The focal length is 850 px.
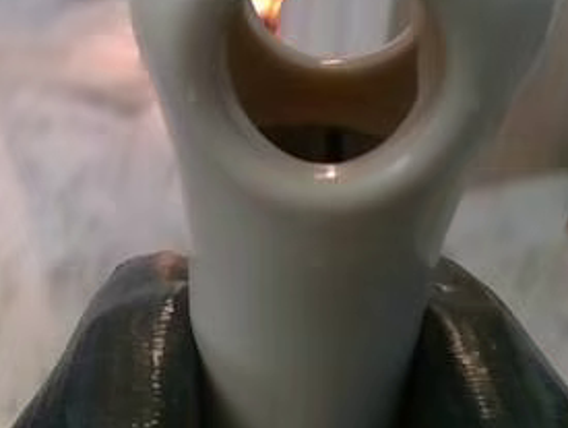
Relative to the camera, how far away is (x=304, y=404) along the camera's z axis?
70mm

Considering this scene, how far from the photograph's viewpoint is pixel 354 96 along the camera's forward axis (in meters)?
0.067

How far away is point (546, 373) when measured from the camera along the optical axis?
7.7cm

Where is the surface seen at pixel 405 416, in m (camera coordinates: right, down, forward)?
(0.011, 0.019, 0.080)

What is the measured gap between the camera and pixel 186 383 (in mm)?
68

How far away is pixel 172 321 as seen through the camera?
0.073 m

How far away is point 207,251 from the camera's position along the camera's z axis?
6.7 centimetres

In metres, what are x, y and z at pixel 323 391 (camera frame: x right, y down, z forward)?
(0.003, 0.015, 0.070)

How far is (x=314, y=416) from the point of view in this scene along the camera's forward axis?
0.071 meters

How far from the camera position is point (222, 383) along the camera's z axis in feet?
0.235

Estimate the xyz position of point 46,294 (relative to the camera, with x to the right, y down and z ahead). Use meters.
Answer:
(-0.338, 0.114, 1.175)

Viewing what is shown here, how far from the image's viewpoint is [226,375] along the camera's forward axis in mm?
71
